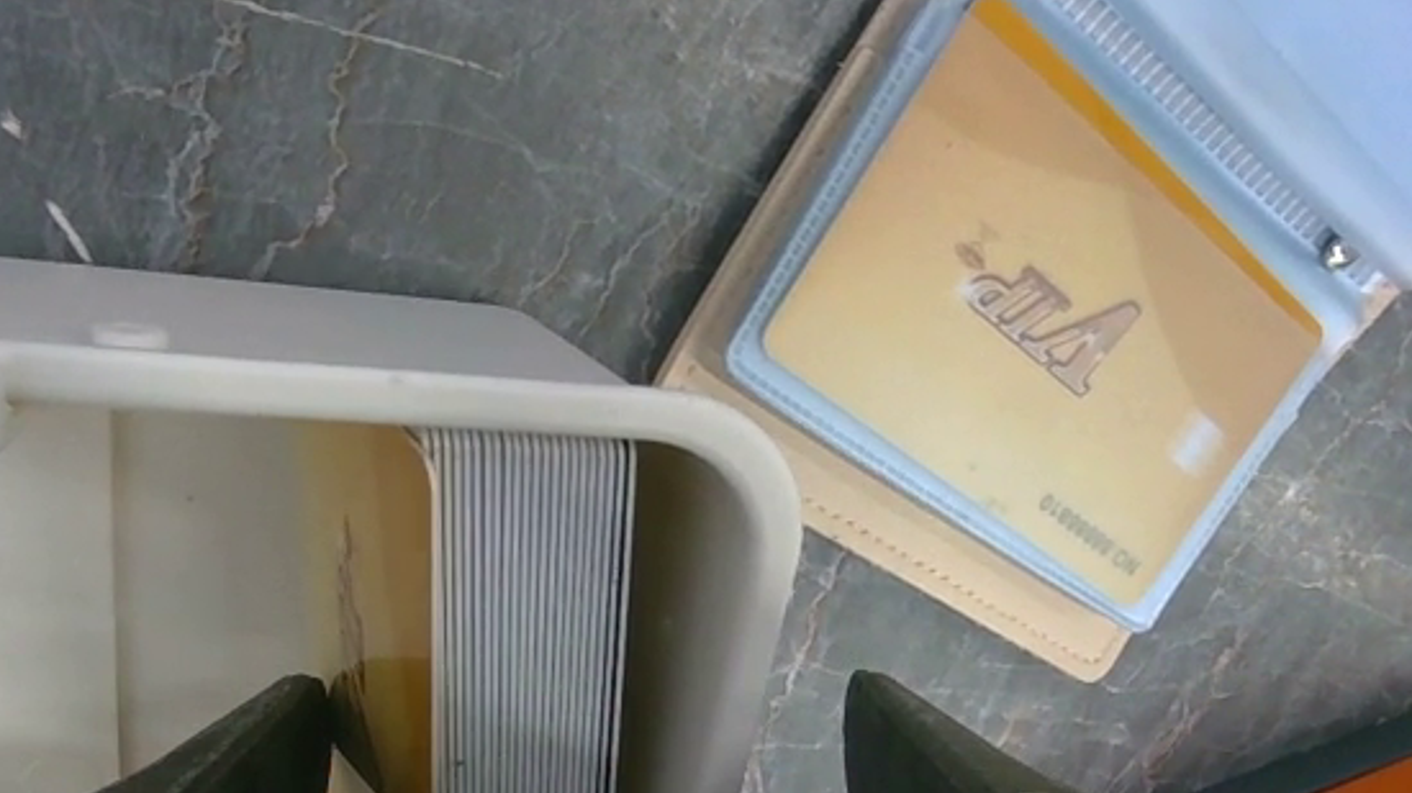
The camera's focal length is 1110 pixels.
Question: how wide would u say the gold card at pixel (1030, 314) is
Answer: About 0.053 metres.

